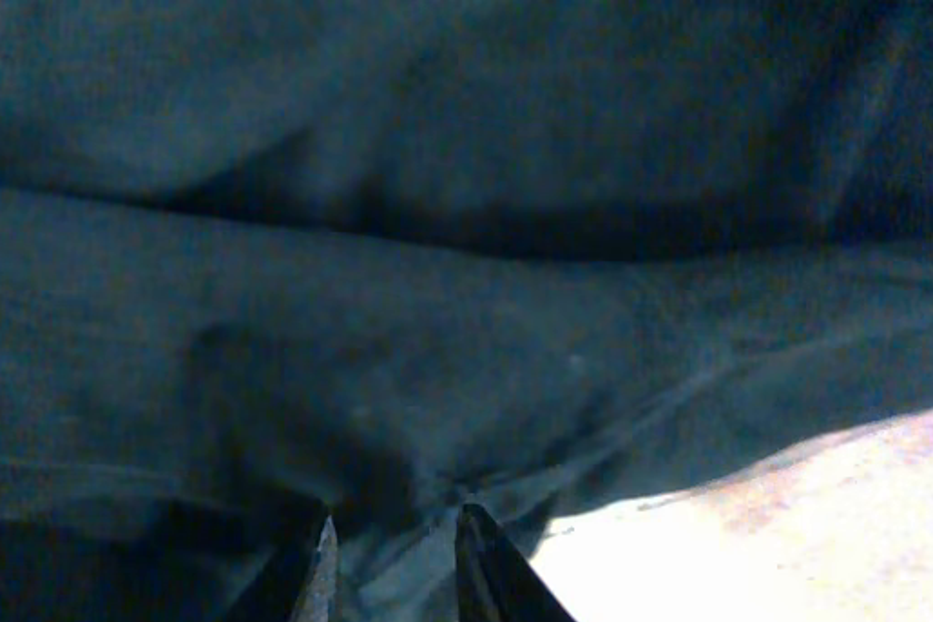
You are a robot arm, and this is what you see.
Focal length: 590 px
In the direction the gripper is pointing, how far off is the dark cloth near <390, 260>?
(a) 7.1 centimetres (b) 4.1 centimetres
b
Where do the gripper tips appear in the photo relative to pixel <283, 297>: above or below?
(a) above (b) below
b
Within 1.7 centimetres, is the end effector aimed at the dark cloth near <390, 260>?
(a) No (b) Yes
a
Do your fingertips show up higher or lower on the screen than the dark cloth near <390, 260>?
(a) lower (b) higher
a
